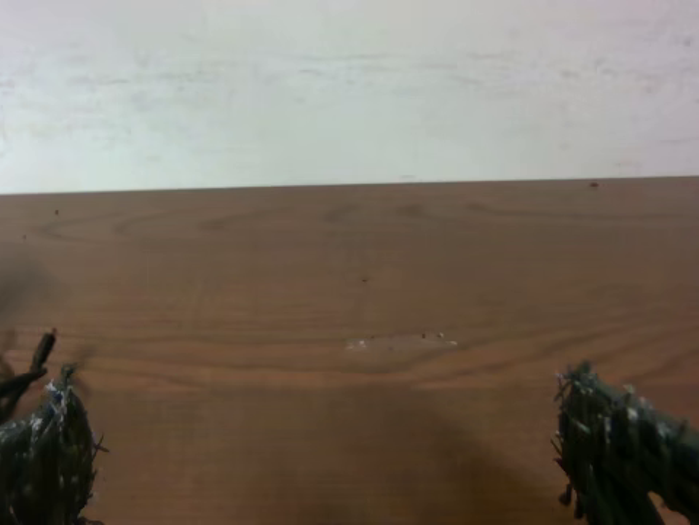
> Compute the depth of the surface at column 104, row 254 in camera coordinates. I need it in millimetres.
Approximately 469 millimetres
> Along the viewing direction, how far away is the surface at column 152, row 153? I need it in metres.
Approximately 0.569 metres
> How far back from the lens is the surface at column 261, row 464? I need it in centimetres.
Approximately 27.3 centimetres
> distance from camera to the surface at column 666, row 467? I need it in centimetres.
Approximately 7.0 centimetres
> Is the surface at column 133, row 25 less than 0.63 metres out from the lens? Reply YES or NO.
YES
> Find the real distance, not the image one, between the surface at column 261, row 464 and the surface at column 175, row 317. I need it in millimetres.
Approximately 163 millimetres
